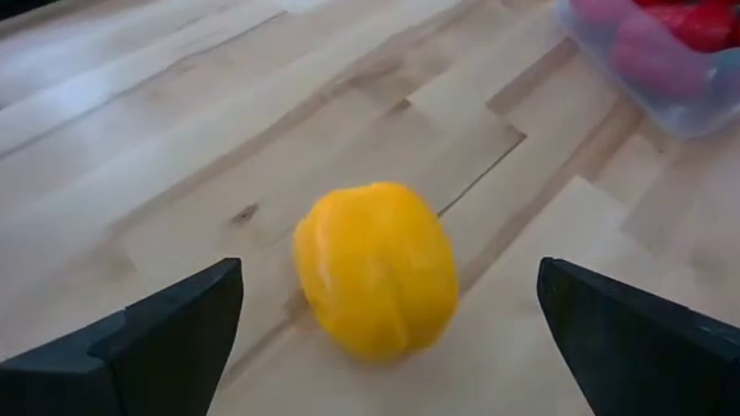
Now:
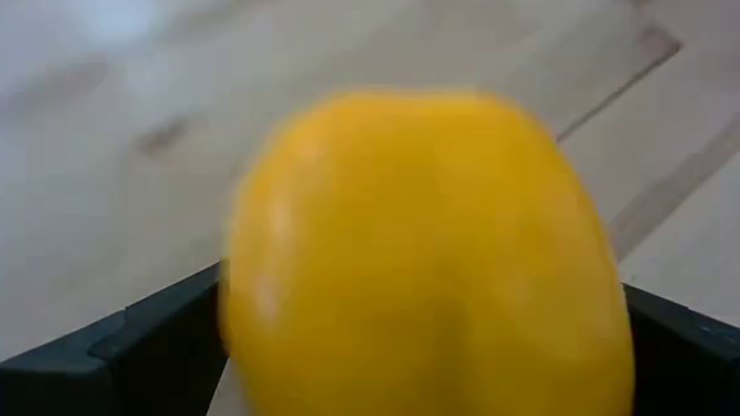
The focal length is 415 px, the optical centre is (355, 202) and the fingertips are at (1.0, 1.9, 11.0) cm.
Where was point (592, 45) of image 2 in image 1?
[475, 141]
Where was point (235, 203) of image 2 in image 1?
[294, 240]
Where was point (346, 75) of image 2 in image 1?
[341, 170]
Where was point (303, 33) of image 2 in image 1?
[315, 147]
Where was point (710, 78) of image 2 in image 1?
[542, 154]
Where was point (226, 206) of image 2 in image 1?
[285, 245]
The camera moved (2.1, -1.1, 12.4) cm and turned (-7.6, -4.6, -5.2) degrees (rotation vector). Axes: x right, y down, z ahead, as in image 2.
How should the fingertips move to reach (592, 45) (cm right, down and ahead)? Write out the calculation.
In image 1: (475, 141)
Lens distortion: small
Corrected for the turn = (475, 141) rotated by (7.6, 4.6, 5.2) degrees = (524, 94)
Parallax in x = 524 - 592 = -68 px
Pixels from centre = 524 - 355 = 169 px
Depth = (focal length * move right - pixels from centre * move ahead) / parallax = (415 * 2.1 - 169 * 12.4) / (-68) = (871.5 - 2095.6) / (-68) = -1224.1 / (-68) = 18.0 cm
Right of the camera: about 10.4 cm
Down from the camera: about -7.0 cm
From the fingertips = (right, down, depth) - fingertips = (10.4, -7.0, 18.0) - (1.0, 1.9, 11.0) = (9.4, -8.9, 7.0) cm
Would the fingertips close on that exact spot? no
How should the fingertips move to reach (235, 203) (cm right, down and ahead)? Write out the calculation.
In image 1: (294, 240)
Lens distortion: small
Corrected for the turn = (294, 240) rotated by (7.6, 4.6, 5.2) degrees = (327, 181)
Parallax in x = 327 - 235 = 92 px
Pixels from centre = 327 - 355 = -28 px
Depth = (focal length * move right - pixels from centre * move ahead) / parallax = (415 * 2.1 - (-28) * 12.4) / 92 = (871.5 - (-347.2)) / 92 = 1218.7 / 92 = 13.2 cm
Right of the camera = (x - centre x) * depth / focal length = (235 - 355) * 13.2 / 415 = -3.8 cm
Down from the camera = (y - centre y) * depth / focal length = (203 - 202) * 13.2 / 415 = 0.0 cm
From the fingertips = (right, down, depth) - fingertips = (-3.8, 0.0, 13.2) - (1.0, 1.9, 11.0) = (-4.8, -1.9, 2.2) cm
Would the fingertips close on that exact spot? no
